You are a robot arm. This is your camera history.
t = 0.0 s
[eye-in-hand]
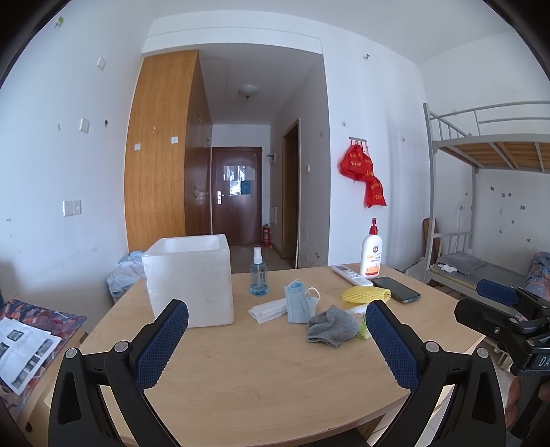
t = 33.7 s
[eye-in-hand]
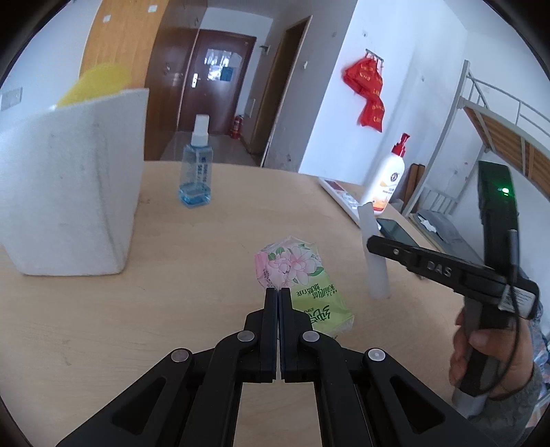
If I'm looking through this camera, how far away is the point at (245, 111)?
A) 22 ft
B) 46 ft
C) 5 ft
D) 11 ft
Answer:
D
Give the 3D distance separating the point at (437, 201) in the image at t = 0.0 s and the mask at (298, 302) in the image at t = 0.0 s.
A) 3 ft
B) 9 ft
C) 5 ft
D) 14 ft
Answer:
B
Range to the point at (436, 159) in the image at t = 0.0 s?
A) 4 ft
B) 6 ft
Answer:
B
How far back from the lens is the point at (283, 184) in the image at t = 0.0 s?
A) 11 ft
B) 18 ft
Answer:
A
